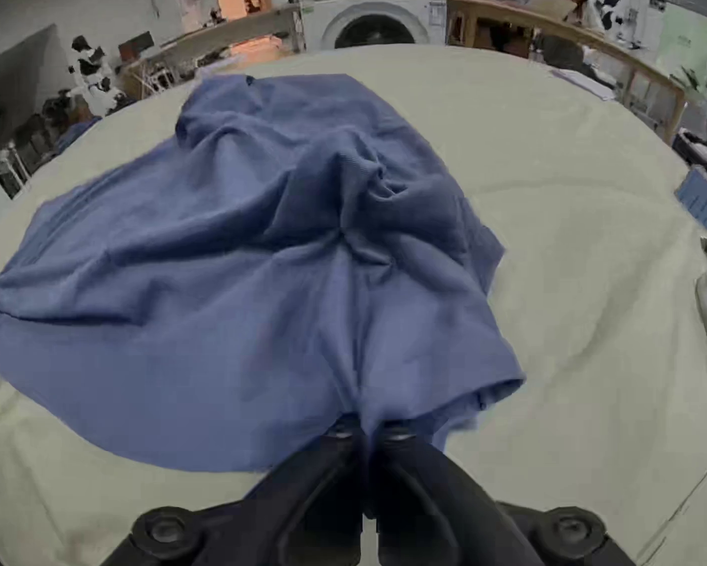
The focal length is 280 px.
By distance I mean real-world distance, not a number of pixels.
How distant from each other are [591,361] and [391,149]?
17.7cm

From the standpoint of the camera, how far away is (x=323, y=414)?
0.099m

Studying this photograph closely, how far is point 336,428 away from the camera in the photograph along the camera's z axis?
3.88 inches

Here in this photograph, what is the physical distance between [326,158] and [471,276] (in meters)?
0.087

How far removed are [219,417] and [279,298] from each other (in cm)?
5.8

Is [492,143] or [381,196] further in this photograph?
[492,143]

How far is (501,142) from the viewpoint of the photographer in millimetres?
217

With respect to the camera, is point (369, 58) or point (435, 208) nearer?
point (435, 208)

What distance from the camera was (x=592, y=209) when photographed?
0.164m

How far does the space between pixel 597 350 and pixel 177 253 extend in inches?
9.27

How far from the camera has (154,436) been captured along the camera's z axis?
9.5cm

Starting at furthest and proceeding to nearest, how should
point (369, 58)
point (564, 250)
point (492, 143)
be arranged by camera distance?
point (369, 58) → point (492, 143) → point (564, 250)

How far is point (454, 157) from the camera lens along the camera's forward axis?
0.202 m

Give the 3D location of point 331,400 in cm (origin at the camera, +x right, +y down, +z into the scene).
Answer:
(-0.9, 4.4, 10.1)

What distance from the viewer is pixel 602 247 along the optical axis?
0.144 metres

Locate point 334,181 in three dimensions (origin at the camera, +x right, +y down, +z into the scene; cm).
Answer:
(-0.9, -4.9, 13.1)

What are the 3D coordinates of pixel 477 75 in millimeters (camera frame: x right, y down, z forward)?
(200, -346, 359)

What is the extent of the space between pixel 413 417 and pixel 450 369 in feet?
0.075

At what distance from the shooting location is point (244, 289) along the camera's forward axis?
0.126 m

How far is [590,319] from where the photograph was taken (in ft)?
0.389

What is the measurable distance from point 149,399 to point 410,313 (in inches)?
4.96

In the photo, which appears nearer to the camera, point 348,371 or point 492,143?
point 348,371

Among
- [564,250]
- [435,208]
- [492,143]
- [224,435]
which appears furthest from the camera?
[492,143]
